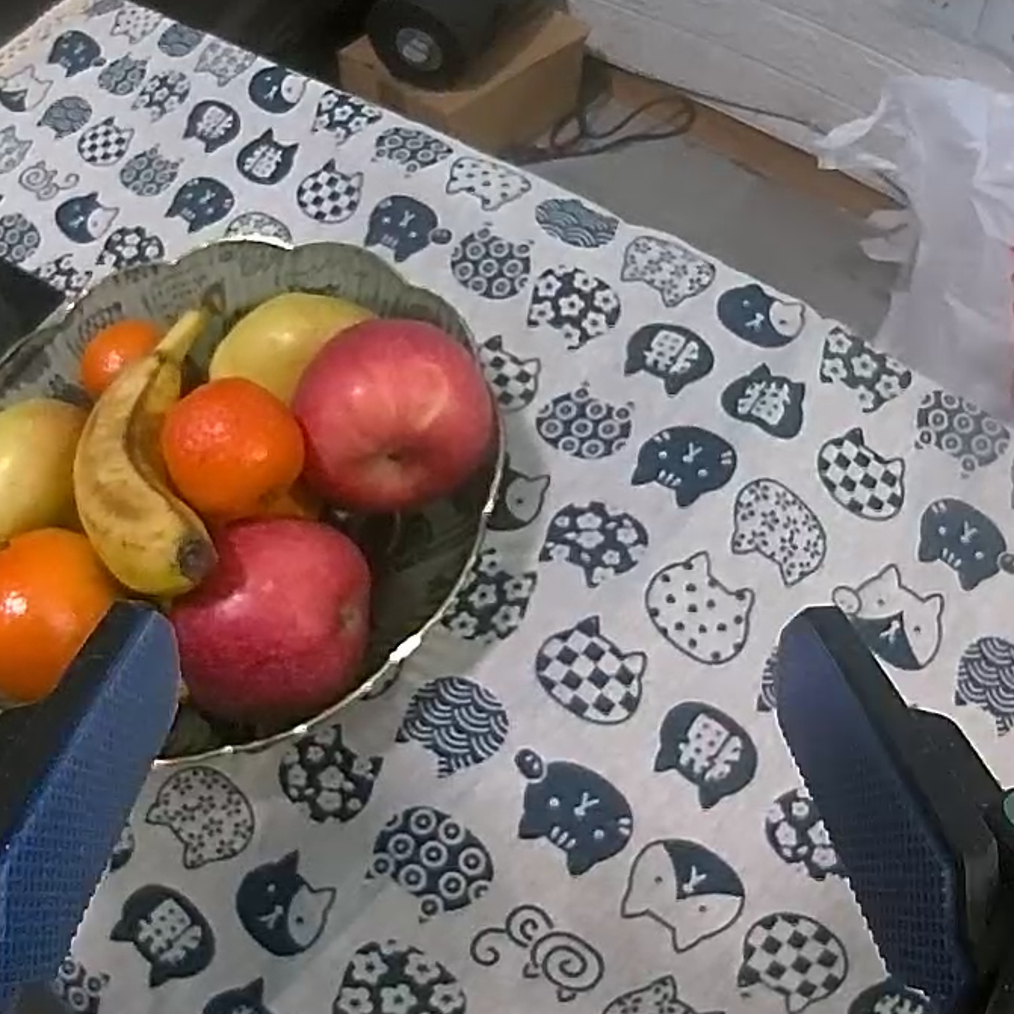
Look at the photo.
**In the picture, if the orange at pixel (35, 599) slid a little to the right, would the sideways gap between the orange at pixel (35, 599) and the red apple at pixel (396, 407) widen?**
No

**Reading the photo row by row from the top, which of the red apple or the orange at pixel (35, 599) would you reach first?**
The red apple

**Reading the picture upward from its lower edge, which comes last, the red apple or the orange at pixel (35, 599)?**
The red apple

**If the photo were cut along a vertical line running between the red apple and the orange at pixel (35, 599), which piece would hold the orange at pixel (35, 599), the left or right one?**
Left

